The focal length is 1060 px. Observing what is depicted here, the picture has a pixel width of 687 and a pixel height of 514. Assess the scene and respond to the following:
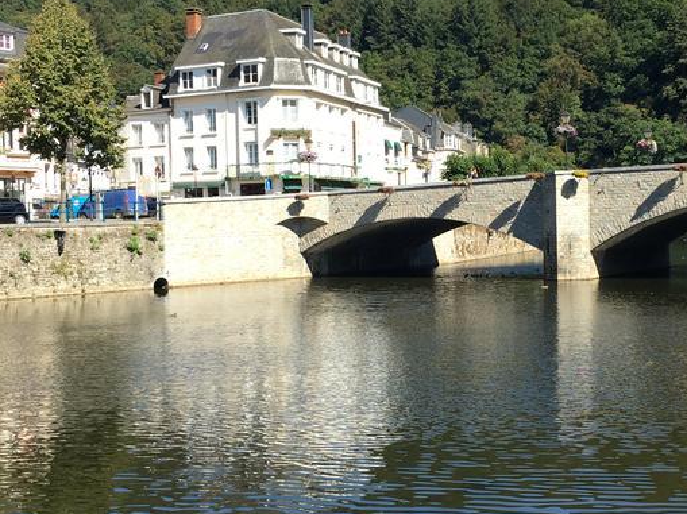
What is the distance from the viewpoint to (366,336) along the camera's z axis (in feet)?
98.4

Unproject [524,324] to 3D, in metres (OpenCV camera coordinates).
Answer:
(5.45, 2.04, 31.60)

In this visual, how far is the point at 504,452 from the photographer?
15.2m

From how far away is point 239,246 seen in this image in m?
50.0

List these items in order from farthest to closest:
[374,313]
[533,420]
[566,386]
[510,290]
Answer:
1. [510,290]
2. [374,313]
3. [566,386]
4. [533,420]

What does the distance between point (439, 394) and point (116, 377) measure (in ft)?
24.2

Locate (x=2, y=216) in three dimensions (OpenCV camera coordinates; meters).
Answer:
(-14.66, -1.75, 48.17)

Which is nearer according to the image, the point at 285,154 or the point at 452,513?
the point at 452,513

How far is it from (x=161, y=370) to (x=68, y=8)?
30.0 metres

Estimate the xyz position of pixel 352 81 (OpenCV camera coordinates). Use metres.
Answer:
(0.67, -11.46, 69.78)

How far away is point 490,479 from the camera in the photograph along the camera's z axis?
45.1 ft

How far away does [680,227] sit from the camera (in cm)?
5200

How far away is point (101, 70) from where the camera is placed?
4962 cm

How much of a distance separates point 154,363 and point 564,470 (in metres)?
13.5

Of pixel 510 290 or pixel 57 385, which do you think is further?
pixel 510 290

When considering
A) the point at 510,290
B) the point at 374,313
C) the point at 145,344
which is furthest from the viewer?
the point at 510,290

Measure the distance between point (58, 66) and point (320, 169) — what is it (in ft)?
55.6

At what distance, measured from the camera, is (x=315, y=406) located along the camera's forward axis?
1958cm

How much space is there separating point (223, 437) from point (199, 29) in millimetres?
55834

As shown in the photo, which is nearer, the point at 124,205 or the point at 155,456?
the point at 155,456

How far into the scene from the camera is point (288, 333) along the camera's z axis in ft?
102

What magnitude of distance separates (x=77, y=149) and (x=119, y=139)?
84.1 inches

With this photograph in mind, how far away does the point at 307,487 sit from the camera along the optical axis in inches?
545
